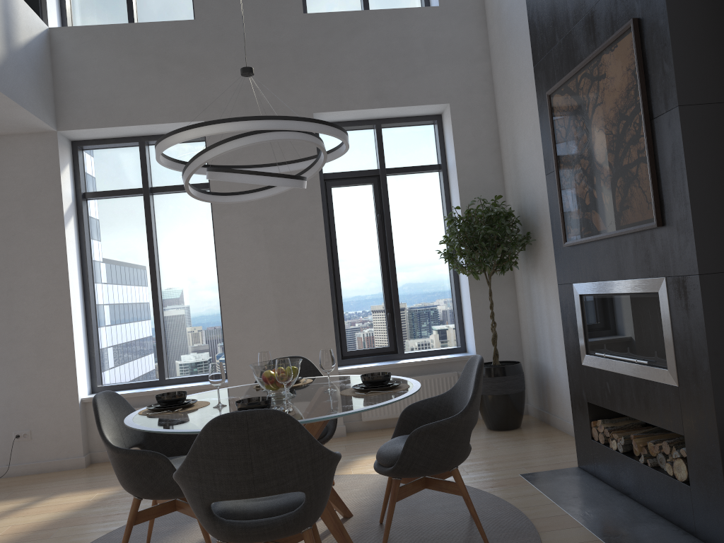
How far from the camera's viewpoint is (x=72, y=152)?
595 centimetres

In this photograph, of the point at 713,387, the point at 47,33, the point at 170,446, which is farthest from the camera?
the point at 47,33

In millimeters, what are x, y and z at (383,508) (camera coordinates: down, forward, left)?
(1288, 3406, -117)

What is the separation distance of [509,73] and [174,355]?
408 cm

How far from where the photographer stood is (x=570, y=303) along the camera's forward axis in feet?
13.1

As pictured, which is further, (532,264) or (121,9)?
(121,9)

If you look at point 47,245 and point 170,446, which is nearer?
point 170,446

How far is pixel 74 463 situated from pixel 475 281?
3942 mm

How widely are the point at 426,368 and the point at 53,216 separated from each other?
367cm

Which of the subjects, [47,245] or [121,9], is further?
[121,9]

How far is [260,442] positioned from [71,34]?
4965 mm

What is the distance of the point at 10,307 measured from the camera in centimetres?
551

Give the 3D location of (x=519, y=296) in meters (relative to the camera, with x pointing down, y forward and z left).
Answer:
(0.23, 5.87, -1.47)

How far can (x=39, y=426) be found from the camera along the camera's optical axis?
216 inches

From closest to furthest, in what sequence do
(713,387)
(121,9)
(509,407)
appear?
1. (713,387)
2. (509,407)
3. (121,9)

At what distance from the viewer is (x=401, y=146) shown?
638 centimetres

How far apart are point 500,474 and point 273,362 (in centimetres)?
179

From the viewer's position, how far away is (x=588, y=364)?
3.81 meters

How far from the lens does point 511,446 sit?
4796 millimetres

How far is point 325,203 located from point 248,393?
9.71ft

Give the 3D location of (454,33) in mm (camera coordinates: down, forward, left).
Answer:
(-2280, 6009, -891)

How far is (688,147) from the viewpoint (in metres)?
2.70

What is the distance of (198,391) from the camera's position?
18.9ft
